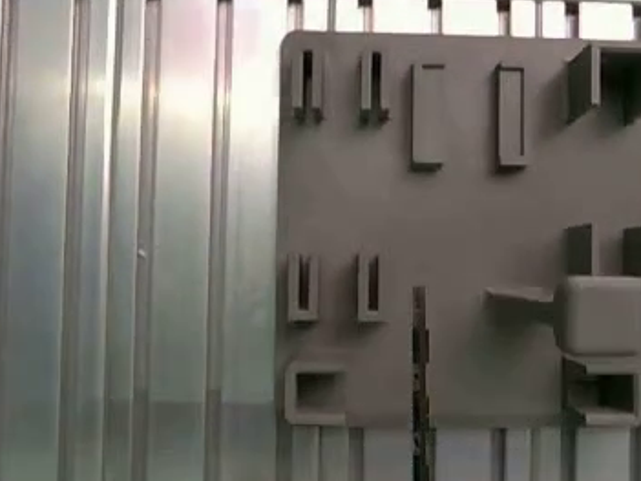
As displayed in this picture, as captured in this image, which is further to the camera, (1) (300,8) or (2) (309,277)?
(1) (300,8)

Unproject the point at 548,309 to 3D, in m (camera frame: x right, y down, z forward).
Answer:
(0.092, 0.028, 0.284)

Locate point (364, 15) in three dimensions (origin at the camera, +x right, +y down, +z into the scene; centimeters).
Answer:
(2.6, -12.8, 41.4)

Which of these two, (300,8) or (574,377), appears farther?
(300,8)

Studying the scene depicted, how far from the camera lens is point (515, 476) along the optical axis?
39.5 cm

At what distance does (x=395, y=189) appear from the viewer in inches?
15.66

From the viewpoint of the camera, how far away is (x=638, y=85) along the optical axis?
1.238 ft

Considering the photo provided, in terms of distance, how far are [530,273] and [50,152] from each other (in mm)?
273

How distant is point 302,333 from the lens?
396 mm

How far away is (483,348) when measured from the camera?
39.3 centimetres

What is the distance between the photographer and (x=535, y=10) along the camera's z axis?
0.409m

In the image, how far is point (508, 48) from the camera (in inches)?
15.75

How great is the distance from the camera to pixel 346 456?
0.399 m

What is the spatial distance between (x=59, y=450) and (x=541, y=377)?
267mm

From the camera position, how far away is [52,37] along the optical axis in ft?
1.358

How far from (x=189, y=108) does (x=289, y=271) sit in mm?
112

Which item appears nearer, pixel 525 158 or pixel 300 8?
pixel 525 158

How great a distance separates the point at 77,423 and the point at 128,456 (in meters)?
0.033

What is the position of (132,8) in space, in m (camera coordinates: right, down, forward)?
(-0.104, -0.129, 0.414)

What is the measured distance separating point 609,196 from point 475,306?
0.318ft

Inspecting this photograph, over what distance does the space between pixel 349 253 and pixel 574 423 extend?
156mm
